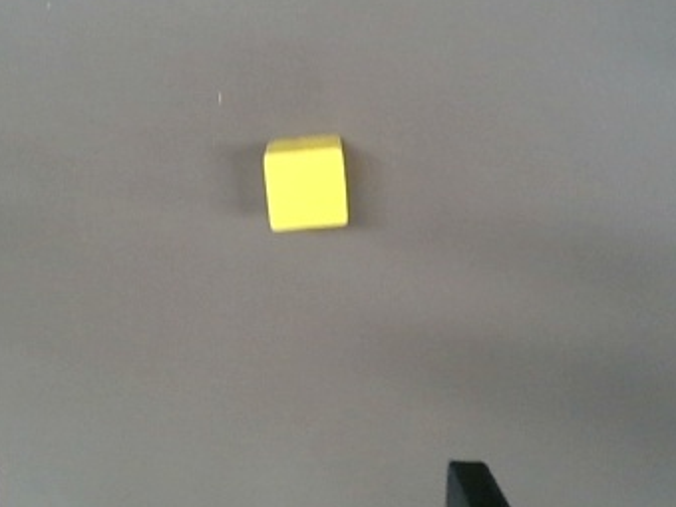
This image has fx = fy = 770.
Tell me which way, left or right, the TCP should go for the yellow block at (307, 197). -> Right, I think.
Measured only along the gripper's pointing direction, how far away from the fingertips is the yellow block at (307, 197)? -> The yellow block at (307, 197): 322 millimeters.
